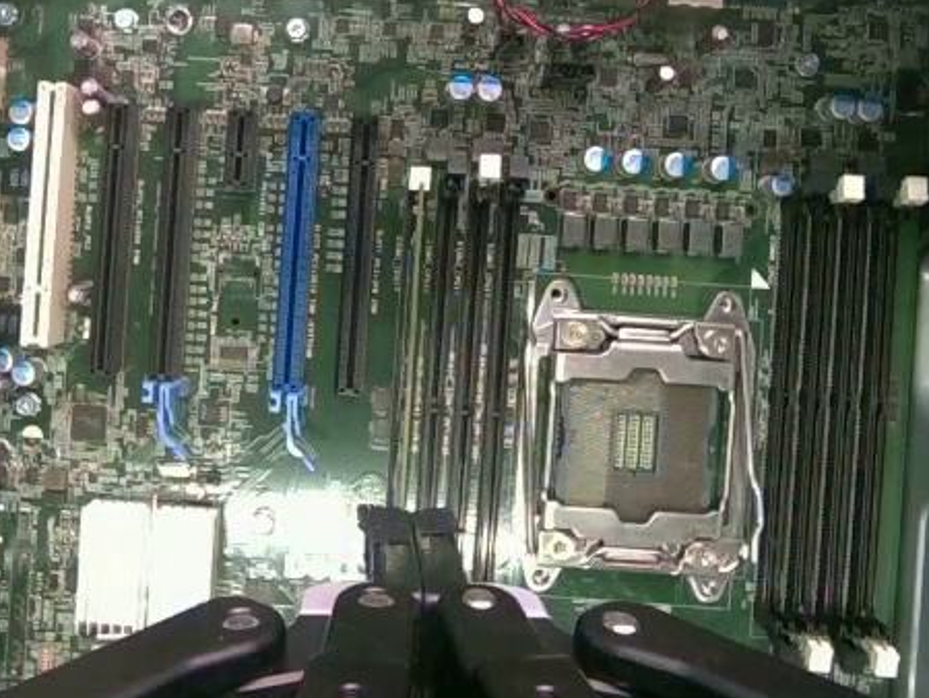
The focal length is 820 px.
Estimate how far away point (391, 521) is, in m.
0.133
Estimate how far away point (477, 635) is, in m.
0.091
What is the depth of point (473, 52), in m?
0.273
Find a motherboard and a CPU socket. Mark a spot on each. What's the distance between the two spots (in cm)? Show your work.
Motherboard: pixel (323, 255), depth ≈ 27.3 cm
CPU socket: pixel (645, 461), depth ≈ 26.7 cm
Gap across the image ≈ 12.6 cm
Depth gap = 27.3 - 26.7 = 0.6 cm
Straight-line distance = √(gap across the image² + depth gap²) = √(12.6² + 0.6²) = 12.6 cm
